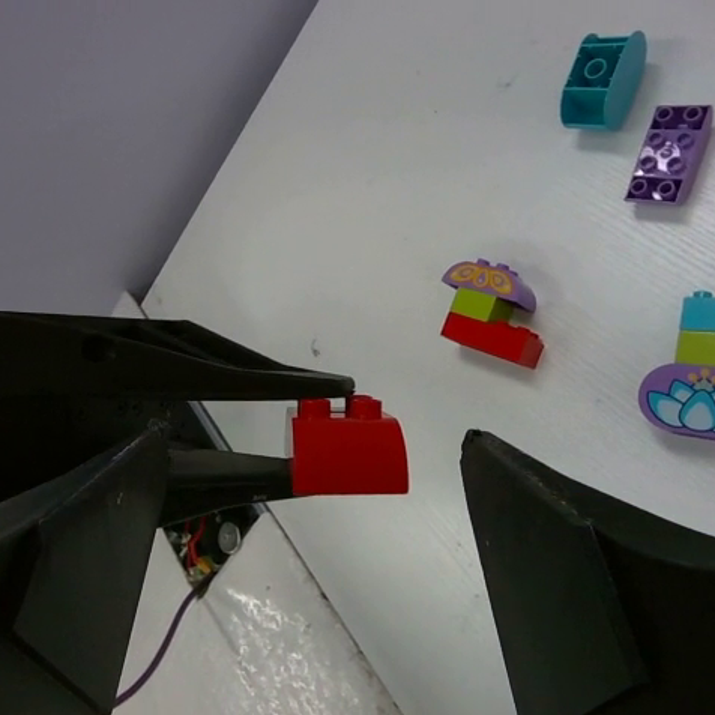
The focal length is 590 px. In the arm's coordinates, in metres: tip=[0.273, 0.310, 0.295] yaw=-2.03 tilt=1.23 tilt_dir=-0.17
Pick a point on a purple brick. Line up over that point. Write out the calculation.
Purple brick: at (675, 141)
Where the gripper would land: (362, 448)
Error right in the image ≈ 0.066 m
Error up in the image ≈ 0.205 m
Image right, in the arm's axes = (cos(yaw), sin(yaw)) = (cos(-2.03), sin(-2.03)) = (-0.443, -0.896)
Image up, in the arm's axes = (-sin(yaw), cos(yaw)) = (0.896, -0.443)
Move = error right · image right + error up · image up = 0.066 · (-0.443, -0.896) + 0.205 · (0.896, -0.443) = (0.154, -0.150) m
Target = tip + move = (0.273, 0.310) + (0.154, -0.150) = (0.427, 0.160) m
Length of the move = √(0.154² + (-0.150)²) = 0.215 m
Lined up before the move (within 0.02 m)? 0.215 ≥ 0.02, so no
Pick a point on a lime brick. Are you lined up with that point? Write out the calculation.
Lime brick: at (482, 307)
Where the gripper would land: (362, 448)
Error right in the image ≈ -0.063 m (as if seen from straight overhead; perspective puts the point's pixel right of the landing spot)
Error up in the image ≈ 0.126 m
Image right, in the arm's axes = (cos(yaw), sin(yaw)) = (cos(-2.03), sin(-2.03)) = (-0.443, -0.896)
Image up, in the arm's axes = (-sin(yaw), cos(yaw)) = (0.896, -0.443)
Move = error right · image right + error up · image up = -0.063 · (-0.443, -0.896) + 0.126 · (0.896, -0.443) = (0.141, 0.001) m
Target = tip + move = (0.273, 0.310) + (0.141, 0.001) = (0.414, 0.311) m
Length of the move = √(0.141² + 0.001²) = 0.141 m
Lined up (within 0.02 m)? 0.141 ≥ 0.02, so no
